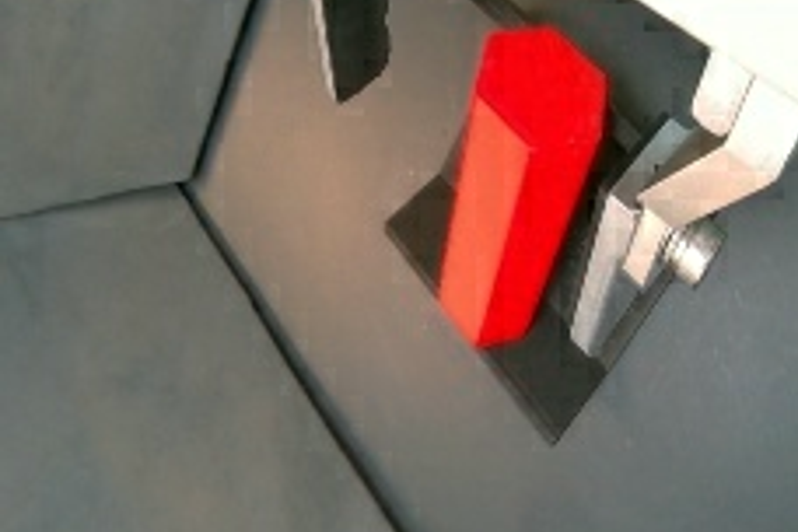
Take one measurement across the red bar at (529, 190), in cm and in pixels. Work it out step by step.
Actual span: about 4.2 cm
Opposite edges: (460, 176), (574, 199)
Span in pixels = sqrt((574 - 460)^2 + (199 - 176)^2) = 116 px
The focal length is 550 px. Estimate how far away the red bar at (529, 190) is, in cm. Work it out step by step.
Distance from the camera = focal length * actual span / span in pixels = 550 * 4.2 / 116 = 19.9 cm
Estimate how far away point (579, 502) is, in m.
0.284
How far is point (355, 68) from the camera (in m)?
0.158
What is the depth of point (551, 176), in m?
0.188
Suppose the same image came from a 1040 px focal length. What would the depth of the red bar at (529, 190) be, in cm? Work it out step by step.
Distance from the camera = focal length * actual span / span in pixels = 1040 * 4.2 / 116 = 37.7 cm
